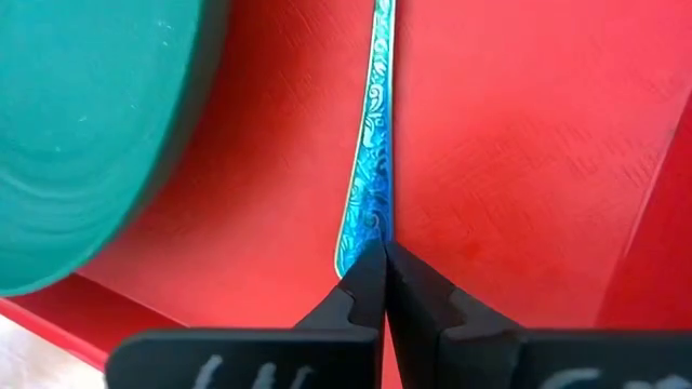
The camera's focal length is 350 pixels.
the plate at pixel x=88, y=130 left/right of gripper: left
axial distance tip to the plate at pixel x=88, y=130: 5.5 centimeters
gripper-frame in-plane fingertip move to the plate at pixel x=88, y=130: left by 12.3 centimeters; up by 2.9 centimeters
